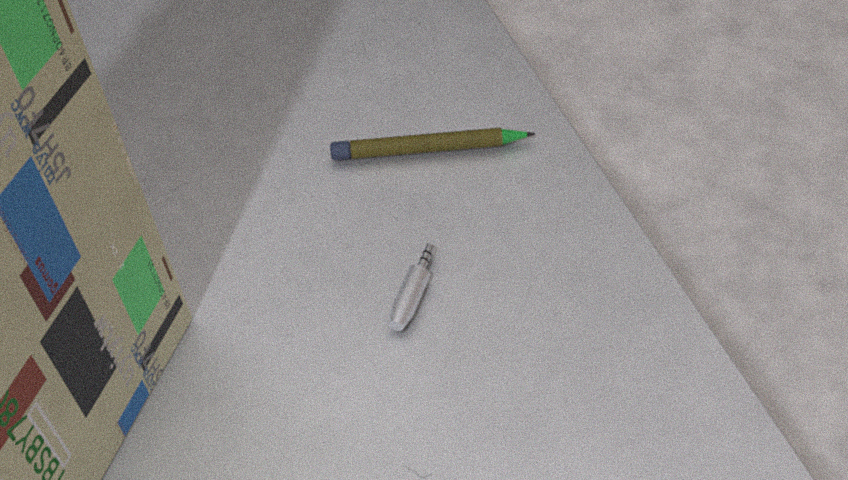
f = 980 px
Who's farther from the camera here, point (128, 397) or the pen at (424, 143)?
The pen at (424, 143)

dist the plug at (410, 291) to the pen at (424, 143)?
8.0 cm

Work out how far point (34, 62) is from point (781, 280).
103.1 cm

